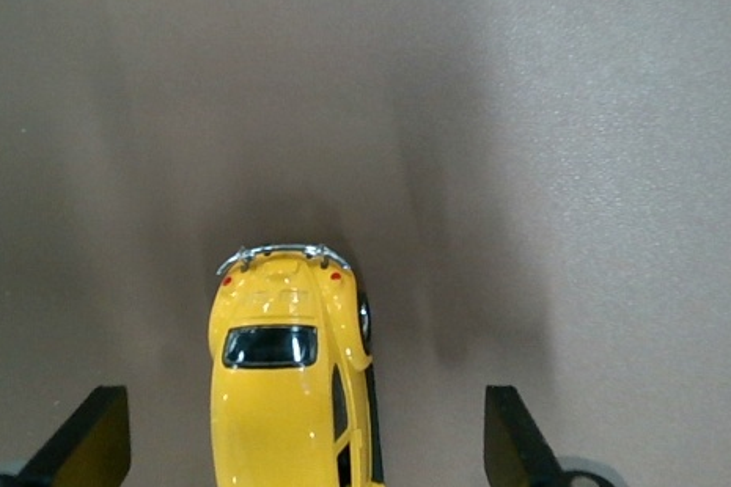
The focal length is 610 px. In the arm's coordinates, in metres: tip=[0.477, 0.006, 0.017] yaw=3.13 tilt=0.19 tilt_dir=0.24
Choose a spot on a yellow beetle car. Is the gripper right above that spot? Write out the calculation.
Yellow beetle car: pixel (291, 402)
Going straight down, the gripper lands at: (307, 398)
Error right in the picture: about -0.003 m
Error up in the picture: about 0.002 m
Picture right, in the arm's axes = (cos(yaw), sin(yaw)) = (cos(3.13), sin(3.13)) = (-1.000, 0.012)
Picture up, in the arm's axes = (-sin(yaw), cos(yaw)) = (-0.012, -1.000)
Move = error right * picture right + error up * picture up = -0.003 * (-1.000, 0.012) + 0.002 * (-0.012, -1.000) = (0.003, -0.002) m
Goal = tip + move = (0.477, 0.006) + (0.003, -0.002) = (0.480, 0.004) m
Distance to move = sqrt(0.003^2 + (-0.002)^2) = 0.004 m
Lined up (within 0.02 m)? 0.004 < 0.02, so yes
